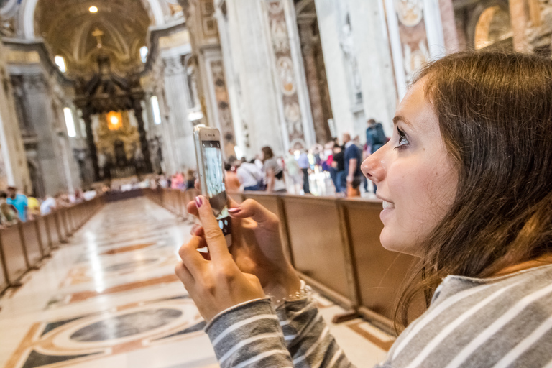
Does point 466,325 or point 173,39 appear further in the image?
point 173,39

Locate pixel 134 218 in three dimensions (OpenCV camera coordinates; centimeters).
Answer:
(-550, 132, 1931)

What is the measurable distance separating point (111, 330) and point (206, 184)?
13.7ft

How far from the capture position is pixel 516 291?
630mm

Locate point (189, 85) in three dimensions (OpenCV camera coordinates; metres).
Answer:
(-6.08, -6.89, 35.03)

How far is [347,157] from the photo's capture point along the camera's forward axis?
29.8 ft

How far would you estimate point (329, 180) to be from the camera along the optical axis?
16.7 meters

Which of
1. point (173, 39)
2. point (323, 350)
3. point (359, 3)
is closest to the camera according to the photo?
point (323, 350)

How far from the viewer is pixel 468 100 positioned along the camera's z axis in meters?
0.80

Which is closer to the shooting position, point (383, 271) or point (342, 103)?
point (383, 271)

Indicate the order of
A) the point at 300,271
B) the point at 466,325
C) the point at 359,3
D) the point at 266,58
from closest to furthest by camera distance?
the point at 466,325
the point at 300,271
the point at 359,3
the point at 266,58

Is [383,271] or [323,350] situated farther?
[383,271]

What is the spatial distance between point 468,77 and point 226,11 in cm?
1806

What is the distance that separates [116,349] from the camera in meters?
4.32

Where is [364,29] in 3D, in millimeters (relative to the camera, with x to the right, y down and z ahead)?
(1633, -2859, 9250)

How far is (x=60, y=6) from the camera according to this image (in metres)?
44.3

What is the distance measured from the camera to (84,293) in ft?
22.1

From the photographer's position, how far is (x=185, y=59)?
3506 centimetres

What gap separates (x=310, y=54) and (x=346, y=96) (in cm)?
790

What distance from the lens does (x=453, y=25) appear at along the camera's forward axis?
24.7 feet

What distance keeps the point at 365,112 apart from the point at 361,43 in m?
1.44

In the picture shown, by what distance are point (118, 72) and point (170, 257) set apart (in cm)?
4979

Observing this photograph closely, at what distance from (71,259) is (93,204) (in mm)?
21333
